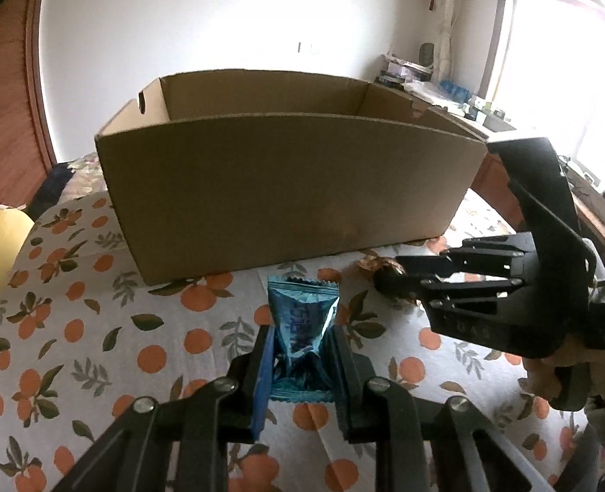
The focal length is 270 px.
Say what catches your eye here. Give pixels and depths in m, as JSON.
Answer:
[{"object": "orange-print tablecloth", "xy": [87, 325], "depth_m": 0.145}, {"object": "blue snack packet", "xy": [302, 325], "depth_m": 0.117}, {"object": "open cardboard box", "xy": [292, 185], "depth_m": 0.162}]

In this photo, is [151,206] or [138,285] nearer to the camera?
[151,206]

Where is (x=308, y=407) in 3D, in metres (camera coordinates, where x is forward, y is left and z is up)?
(0.135, -0.003, -0.093)

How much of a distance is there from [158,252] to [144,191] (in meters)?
0.050

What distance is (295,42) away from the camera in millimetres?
1481

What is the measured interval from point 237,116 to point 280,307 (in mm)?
96

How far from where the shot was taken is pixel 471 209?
13.56 inches

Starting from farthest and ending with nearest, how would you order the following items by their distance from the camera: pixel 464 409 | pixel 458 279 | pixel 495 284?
pixel 458 279, pixel 495 284, pixel 464 409

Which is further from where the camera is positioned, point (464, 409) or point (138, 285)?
point (138, 285)

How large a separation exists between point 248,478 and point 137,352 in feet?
0.345

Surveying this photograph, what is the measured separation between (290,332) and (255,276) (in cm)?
9.6

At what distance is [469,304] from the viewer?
0.405 feet

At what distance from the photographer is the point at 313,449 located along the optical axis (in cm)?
11.6

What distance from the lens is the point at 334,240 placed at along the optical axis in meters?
0.216

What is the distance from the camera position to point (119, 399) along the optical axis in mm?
115

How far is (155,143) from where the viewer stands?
0.367 feet

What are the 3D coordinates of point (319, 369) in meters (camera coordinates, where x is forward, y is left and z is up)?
(0.102, -0.007, -0.051)

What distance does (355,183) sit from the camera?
178 mm
